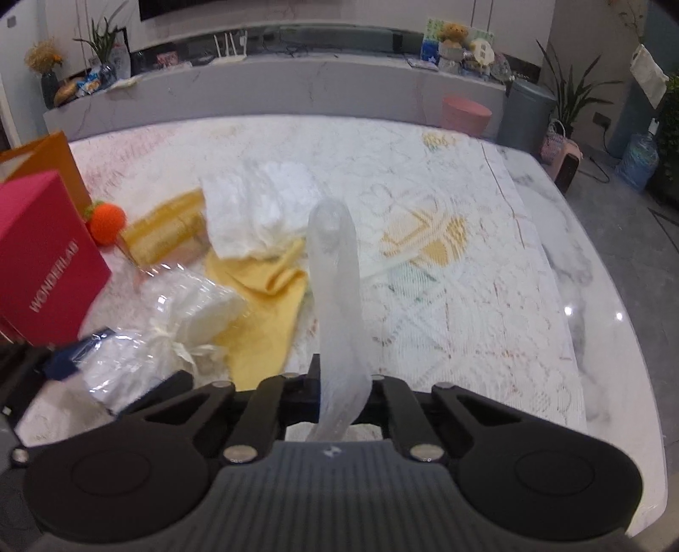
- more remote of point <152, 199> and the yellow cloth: point <152, 199>
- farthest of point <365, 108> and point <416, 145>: point <365, 108>
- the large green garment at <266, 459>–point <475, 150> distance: can't see any large green garment
